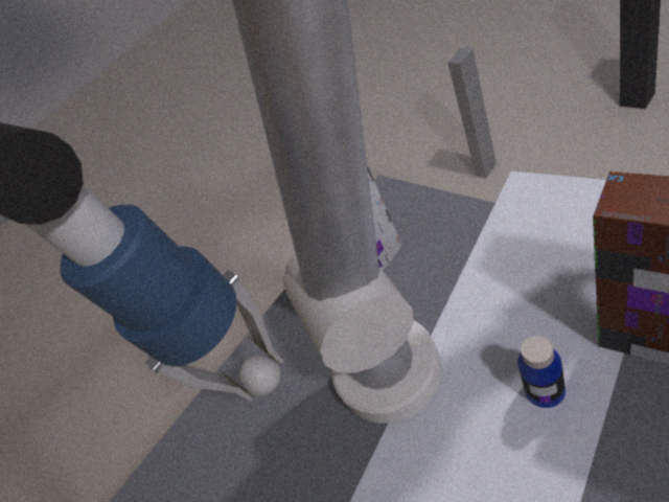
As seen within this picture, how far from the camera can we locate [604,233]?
18.47 inches

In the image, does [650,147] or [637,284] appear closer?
[637,284]

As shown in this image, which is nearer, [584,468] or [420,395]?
[584,468]

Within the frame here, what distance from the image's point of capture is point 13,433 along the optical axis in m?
2.14

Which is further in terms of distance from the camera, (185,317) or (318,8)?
(185,317)

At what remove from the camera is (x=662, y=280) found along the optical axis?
47.9 centimetres

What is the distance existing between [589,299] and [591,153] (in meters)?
1.52

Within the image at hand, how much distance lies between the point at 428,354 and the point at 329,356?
0.546 ft

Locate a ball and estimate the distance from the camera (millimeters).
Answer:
(259, 374), 509 millimeters

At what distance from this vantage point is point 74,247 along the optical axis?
336mm

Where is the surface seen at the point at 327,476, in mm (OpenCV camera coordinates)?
(-8, 263, 631)

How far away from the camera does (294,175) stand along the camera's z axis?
1.407 feet

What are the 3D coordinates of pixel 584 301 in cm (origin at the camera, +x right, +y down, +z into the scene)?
(30.3, 6.1, 65.3)

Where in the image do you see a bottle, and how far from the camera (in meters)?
(541, 372), 0.542 meters

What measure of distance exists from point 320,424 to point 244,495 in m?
0.12

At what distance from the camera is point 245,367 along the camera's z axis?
0.52 m

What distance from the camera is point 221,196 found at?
2.68 m

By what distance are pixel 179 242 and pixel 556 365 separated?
2.23 m

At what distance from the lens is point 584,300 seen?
0.65 meters
